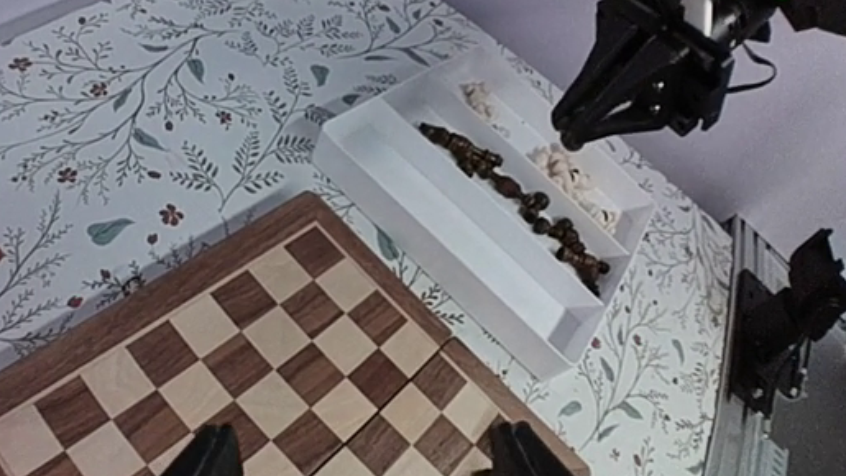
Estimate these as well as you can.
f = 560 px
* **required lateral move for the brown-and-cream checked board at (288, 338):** left
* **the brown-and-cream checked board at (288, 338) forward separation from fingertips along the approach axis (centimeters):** 18.1
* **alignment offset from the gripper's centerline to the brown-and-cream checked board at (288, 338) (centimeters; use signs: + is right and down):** -4.6, 14.1
